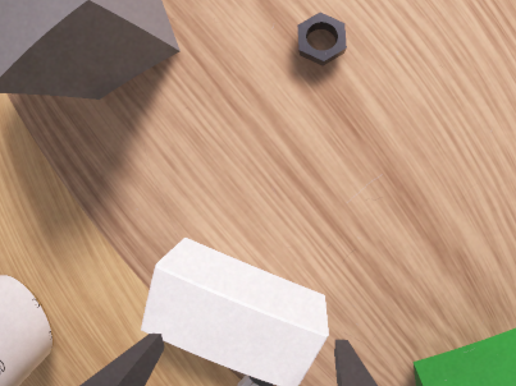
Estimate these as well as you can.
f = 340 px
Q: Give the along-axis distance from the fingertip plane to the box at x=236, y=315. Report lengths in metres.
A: That'd be 0.024 metres.
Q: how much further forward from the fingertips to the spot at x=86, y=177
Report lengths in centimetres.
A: It's 5.9 centimetres.
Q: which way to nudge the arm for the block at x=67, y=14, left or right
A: Left!
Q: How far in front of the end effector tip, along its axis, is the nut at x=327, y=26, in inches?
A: About 2.1 inches.
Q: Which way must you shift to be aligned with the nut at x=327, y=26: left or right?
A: Should be right.
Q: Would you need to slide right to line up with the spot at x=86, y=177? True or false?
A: false
